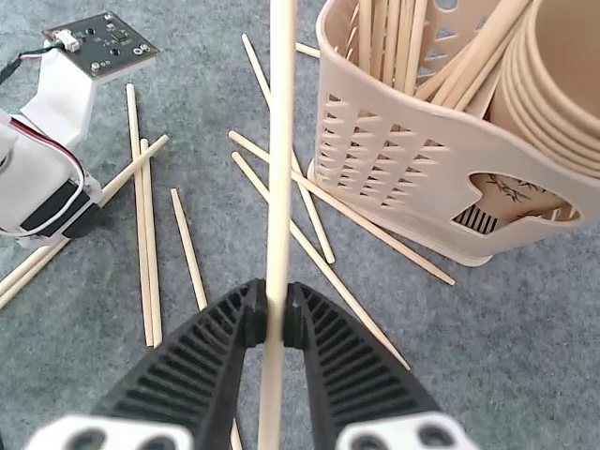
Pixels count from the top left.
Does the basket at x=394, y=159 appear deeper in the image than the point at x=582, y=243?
no
